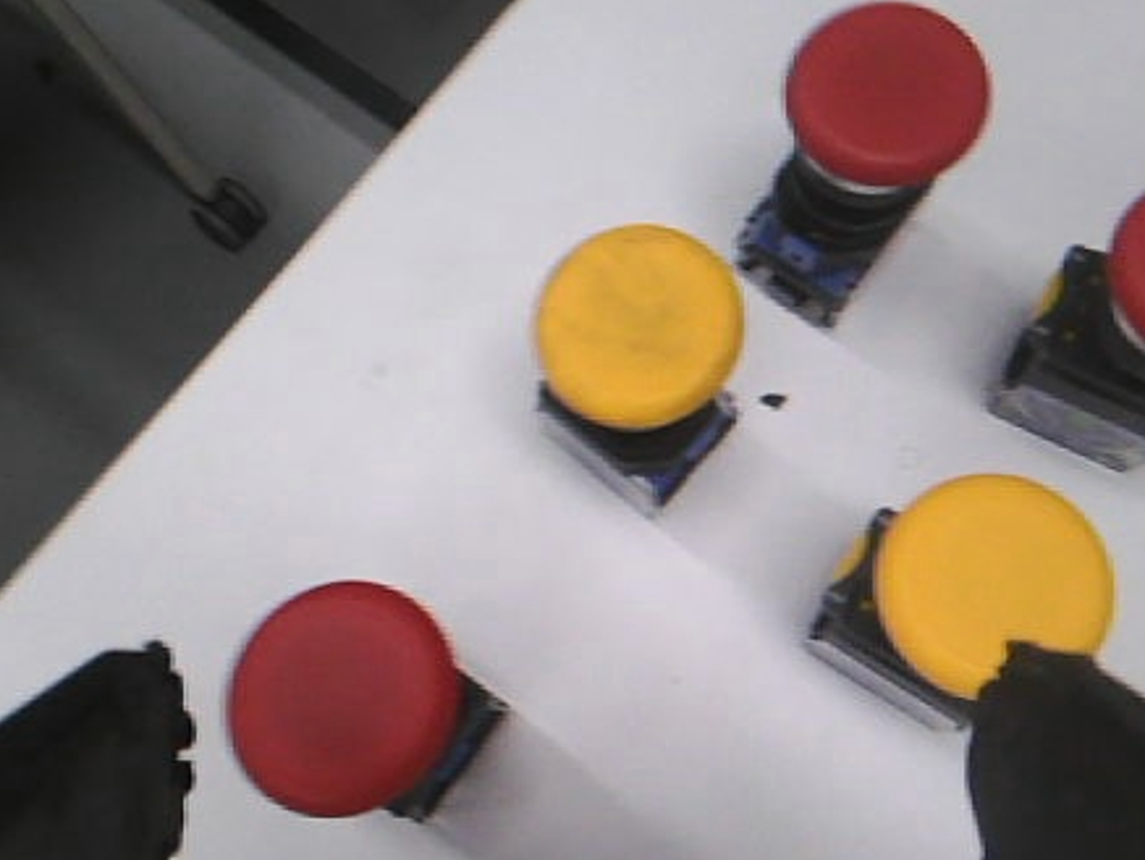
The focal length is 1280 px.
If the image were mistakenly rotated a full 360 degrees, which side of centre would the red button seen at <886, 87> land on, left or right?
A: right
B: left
A

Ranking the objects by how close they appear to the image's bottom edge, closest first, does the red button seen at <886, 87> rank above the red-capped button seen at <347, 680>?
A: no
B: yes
A

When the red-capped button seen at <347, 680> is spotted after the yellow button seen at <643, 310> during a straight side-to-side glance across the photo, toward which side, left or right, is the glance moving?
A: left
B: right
A

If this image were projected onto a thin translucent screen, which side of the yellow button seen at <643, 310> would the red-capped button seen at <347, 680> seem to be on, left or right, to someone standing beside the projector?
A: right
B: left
B

